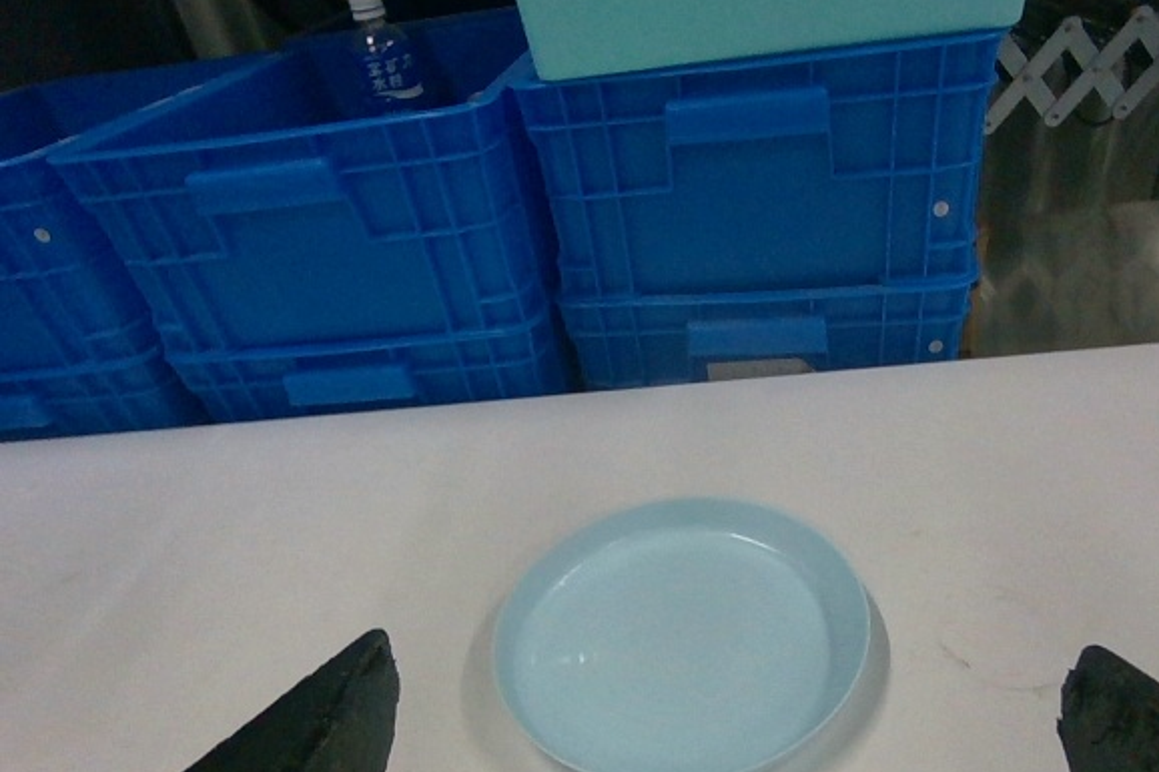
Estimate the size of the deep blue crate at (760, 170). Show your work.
Physical span ≈ 29.4 cm
Edge pixels: (547, 187), (981, 153)
Apparent span = sqrt((981 - 547)^2 + (187 - 153)^2) = 435 px
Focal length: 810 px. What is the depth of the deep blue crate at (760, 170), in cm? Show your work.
Distance = focal length * physical span / apparent span = 810 * 29.4 / 435 = 54.7 cm
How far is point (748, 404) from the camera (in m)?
0.571
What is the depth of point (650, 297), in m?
0.605
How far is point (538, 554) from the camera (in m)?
0.472
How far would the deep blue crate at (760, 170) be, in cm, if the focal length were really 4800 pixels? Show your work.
Distance = focal length * physical span / apparent span = 4800 * 29.4 / 435 = 324.4 cm
